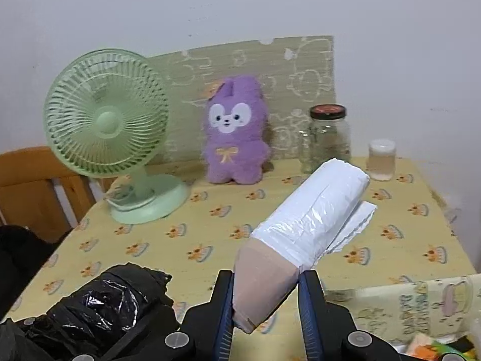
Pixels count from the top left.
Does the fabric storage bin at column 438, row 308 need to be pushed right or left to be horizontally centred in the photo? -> left
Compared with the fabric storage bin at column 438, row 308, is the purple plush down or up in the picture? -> up
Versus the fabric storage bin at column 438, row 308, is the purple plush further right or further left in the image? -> left
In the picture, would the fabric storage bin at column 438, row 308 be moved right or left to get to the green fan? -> left
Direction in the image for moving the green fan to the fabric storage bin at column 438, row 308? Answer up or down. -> down
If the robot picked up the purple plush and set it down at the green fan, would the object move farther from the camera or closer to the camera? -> closer
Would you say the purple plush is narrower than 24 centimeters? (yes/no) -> yes
